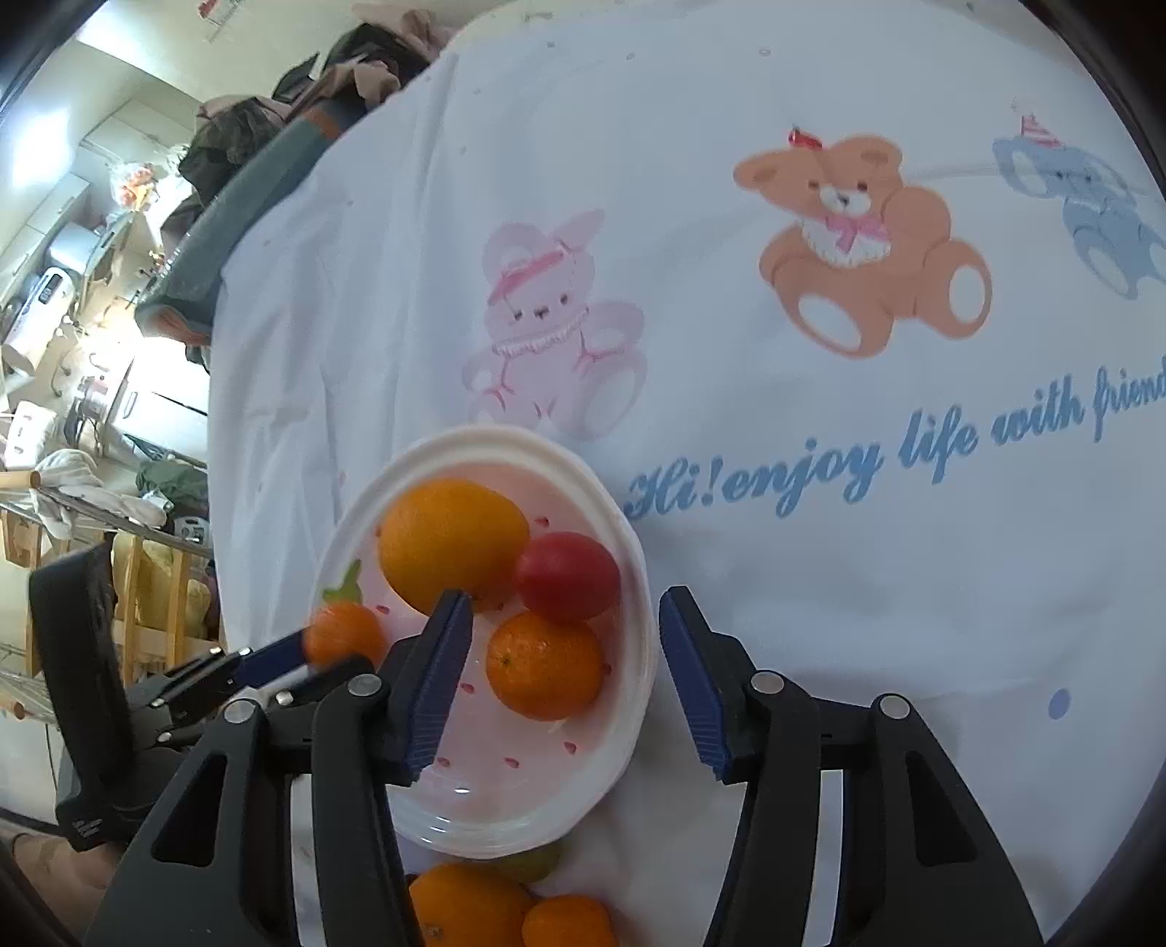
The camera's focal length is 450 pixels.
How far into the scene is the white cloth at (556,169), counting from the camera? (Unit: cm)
25.2 centimetres.
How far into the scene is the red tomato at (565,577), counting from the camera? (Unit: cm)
13.8 centimetres.
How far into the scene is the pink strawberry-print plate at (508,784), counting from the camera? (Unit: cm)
16.1 centimetres.
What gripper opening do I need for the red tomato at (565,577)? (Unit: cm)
3.4 centimetres.
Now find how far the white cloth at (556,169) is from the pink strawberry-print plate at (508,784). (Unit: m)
0.356 metres.
